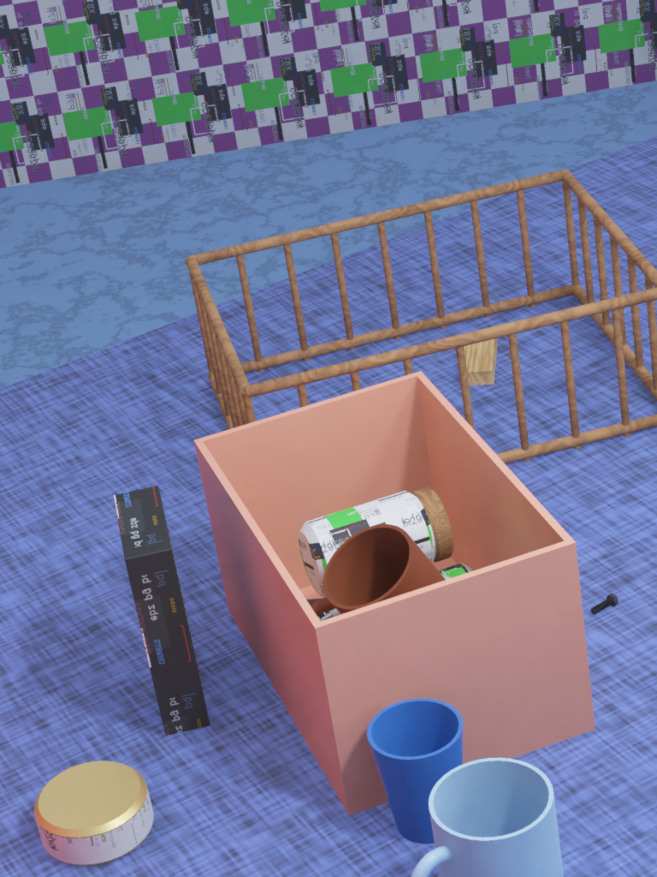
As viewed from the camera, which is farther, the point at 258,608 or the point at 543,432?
the point at 543,432

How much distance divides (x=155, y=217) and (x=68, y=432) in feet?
7.698

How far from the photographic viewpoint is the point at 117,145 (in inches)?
184.25

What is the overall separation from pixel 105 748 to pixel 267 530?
235 mm

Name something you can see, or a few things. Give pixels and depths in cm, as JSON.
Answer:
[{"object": "bolt", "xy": [605, 604], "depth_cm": 175.9}, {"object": "box", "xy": [161, 610], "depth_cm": 164.7}]

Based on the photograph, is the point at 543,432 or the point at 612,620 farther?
the point at 543,432

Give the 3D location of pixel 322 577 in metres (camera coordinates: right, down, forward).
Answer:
(-0.004, 0.106, 1.655)

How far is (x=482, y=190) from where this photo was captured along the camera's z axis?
216.2 cm

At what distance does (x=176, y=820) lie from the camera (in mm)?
1614

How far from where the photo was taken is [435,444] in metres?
1.803

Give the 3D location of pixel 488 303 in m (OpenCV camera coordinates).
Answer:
(0.164, -0.138, 2.223)

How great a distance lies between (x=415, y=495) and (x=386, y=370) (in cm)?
48.7

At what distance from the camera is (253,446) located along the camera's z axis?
1771 mm

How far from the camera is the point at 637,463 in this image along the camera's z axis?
6.390ft

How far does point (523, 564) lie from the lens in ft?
5.061

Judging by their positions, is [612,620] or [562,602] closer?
[562,602]

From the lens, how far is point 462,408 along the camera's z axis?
207.9cm

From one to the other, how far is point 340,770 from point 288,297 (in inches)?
34.03
